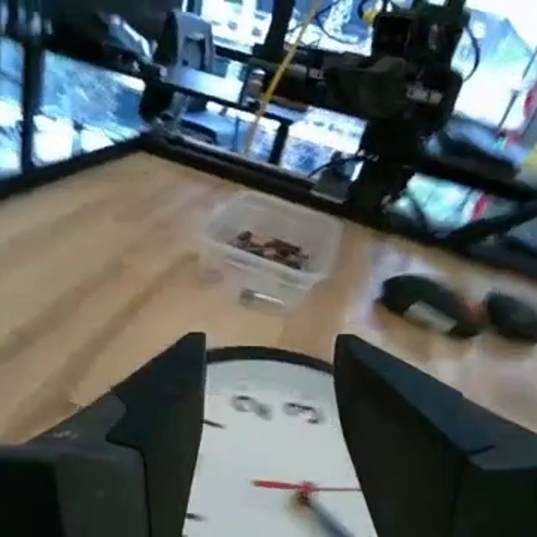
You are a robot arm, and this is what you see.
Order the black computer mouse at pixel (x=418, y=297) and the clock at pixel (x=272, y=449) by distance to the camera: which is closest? The clock
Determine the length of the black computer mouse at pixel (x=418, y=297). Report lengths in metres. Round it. 0.10 metres
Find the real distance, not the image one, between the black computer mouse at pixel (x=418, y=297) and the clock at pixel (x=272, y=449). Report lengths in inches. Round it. 10 inches
